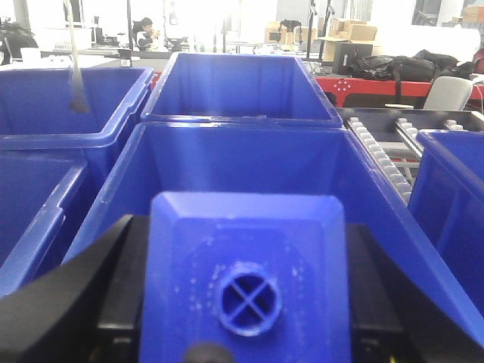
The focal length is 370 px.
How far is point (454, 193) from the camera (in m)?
0.523
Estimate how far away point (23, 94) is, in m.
0.784
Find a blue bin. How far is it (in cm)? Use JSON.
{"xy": [231, 88], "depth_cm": 102.6}
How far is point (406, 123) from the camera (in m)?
1.065
